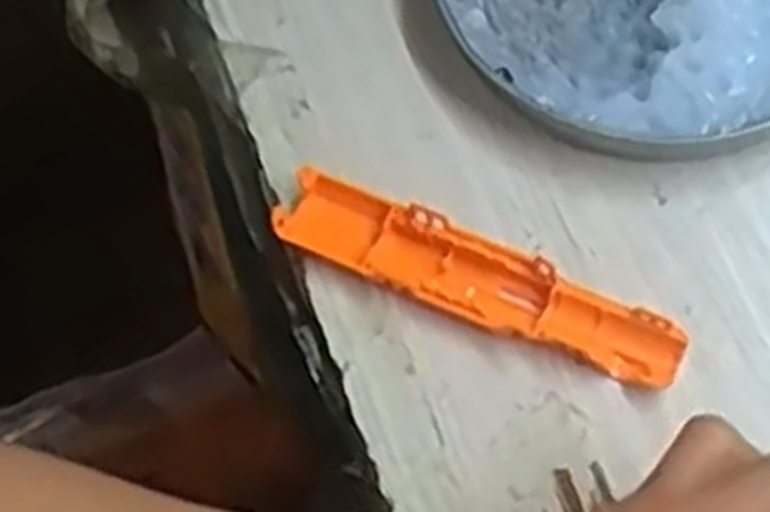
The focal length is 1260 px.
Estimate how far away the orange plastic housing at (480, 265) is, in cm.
36.2
